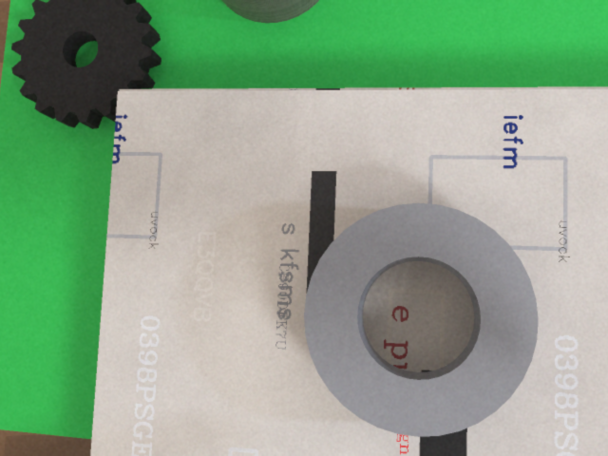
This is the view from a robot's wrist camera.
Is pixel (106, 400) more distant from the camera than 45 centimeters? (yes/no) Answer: no
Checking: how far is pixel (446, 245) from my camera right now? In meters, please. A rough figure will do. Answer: about 0.17 meters
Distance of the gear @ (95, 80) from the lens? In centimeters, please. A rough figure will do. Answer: about 23 centimeters
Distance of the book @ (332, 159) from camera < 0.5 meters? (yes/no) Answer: yes
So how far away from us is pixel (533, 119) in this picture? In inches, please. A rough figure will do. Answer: about 8 inches
